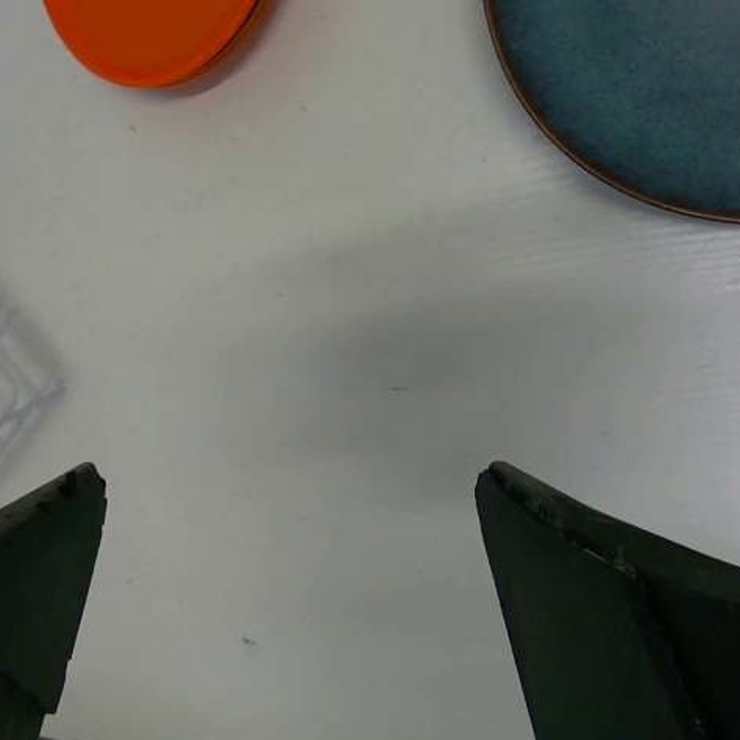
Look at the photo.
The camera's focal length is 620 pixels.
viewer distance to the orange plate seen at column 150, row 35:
0.31 m
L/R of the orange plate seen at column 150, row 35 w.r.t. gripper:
left
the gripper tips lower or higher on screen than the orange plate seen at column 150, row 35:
lower
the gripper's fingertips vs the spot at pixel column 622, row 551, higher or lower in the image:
higher
